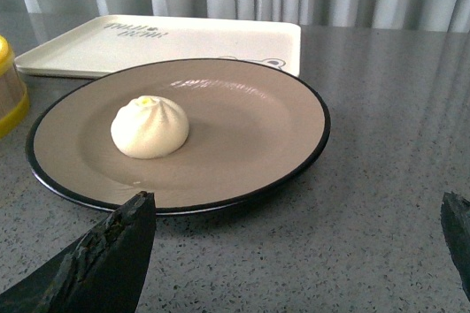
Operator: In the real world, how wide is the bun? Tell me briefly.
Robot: Width-wise, the bun comes in at 58 millimeters.
